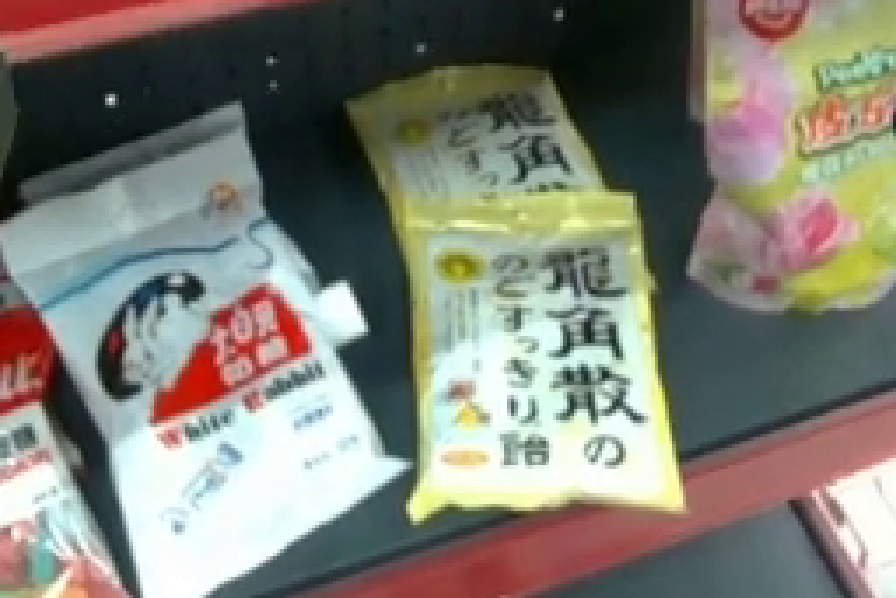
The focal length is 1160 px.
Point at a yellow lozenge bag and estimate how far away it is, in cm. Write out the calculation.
Pixel: (544, 431)
Edge pixels: (415, 359), (656, 349)
Size in the image = sqrt((656 - 415)^2 + (359 - 349)^2) = 241 px
Real size ≈ 12.3 cm
Depth = focal length * real size / size in the image = 1160 * 12.3 / 241 = 59.2 cm
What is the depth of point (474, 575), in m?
0.552
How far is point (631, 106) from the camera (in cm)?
73.5
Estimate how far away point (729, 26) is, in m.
0.544
